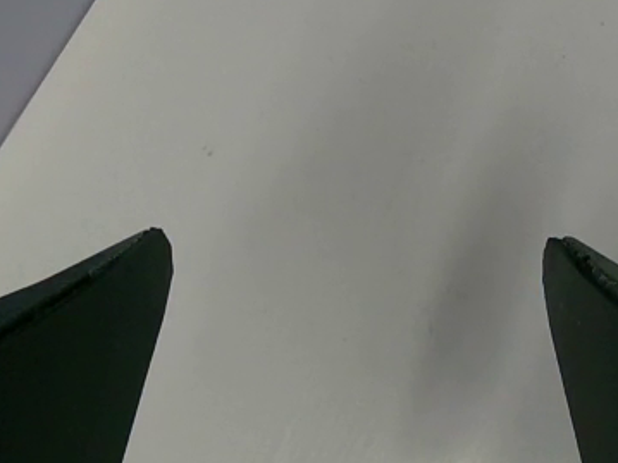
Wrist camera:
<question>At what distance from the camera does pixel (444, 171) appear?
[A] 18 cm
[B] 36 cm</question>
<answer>[B]</answer>
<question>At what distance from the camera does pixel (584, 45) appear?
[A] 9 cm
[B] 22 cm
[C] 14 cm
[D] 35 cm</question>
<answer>[D]</answer>
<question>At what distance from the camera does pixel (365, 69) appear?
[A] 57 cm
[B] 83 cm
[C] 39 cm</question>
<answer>[C]</answer>
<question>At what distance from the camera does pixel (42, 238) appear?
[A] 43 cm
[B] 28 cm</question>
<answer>[A]</answer>
